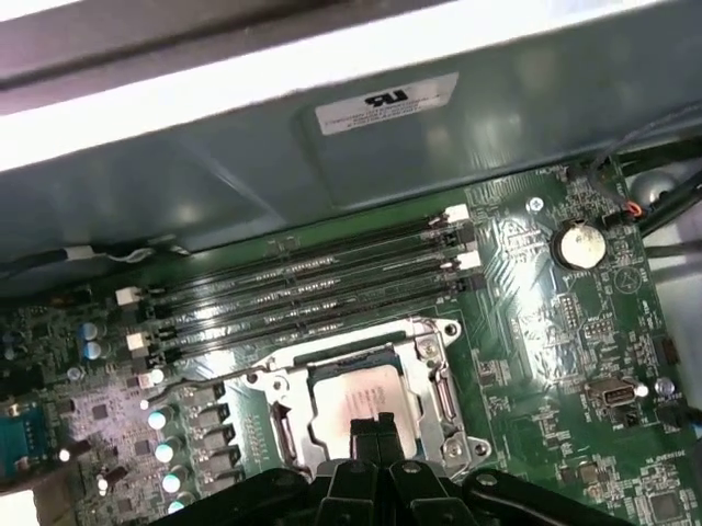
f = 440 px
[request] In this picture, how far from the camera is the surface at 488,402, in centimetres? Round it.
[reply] Maybe 20 centimetres.
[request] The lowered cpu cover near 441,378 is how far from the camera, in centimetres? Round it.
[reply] I'd say 19 centimetres.
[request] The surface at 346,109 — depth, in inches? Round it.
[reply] The camera is 4 inches from the surface at 346,109.
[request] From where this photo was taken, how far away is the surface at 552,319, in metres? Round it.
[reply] That's 0.20 metres.
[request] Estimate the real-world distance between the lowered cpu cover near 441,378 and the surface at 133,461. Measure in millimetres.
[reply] Best guess: 148 millimetres.
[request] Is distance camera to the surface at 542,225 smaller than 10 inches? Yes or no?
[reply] Yes.
